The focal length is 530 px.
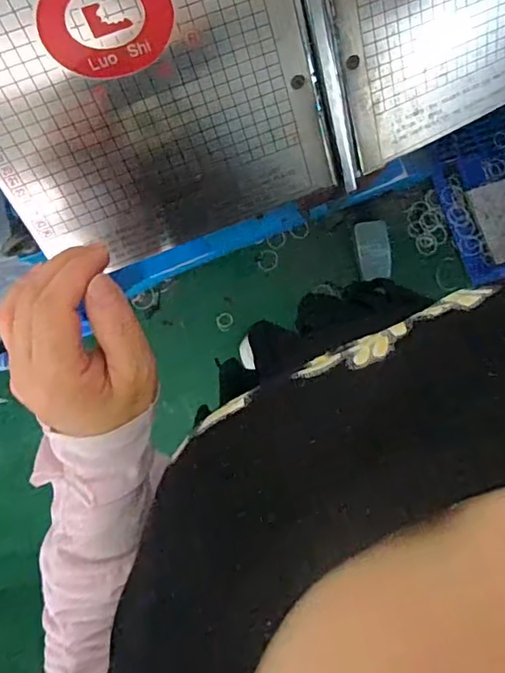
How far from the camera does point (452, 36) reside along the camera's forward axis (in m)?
0.356

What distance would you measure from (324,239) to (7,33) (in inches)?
39.07

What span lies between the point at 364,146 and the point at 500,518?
29.9 centimetres

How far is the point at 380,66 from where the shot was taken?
0.357m

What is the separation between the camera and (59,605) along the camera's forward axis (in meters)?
0.346

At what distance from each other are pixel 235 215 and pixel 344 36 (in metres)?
0.168

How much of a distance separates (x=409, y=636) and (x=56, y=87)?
0.326m

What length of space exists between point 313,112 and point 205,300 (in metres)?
0.939

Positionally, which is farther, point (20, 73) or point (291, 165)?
point (291, 165)

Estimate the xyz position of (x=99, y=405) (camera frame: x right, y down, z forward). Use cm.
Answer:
(-7.8, 2.6, 29.8)

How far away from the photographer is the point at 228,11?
300 mm

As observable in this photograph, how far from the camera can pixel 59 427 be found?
30.6 centimetres

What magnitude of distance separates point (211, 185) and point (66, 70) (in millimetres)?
138

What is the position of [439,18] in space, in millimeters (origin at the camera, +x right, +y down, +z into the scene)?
(143, -242, 340)

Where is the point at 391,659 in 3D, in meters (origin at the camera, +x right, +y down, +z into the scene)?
(0.039, 0.080, 0.182)

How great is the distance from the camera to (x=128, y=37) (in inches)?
11.80

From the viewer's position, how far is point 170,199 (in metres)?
0.402

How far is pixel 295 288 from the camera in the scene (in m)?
1.283

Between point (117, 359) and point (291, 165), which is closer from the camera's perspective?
point (117, 359)

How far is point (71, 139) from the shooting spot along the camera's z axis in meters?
0.344
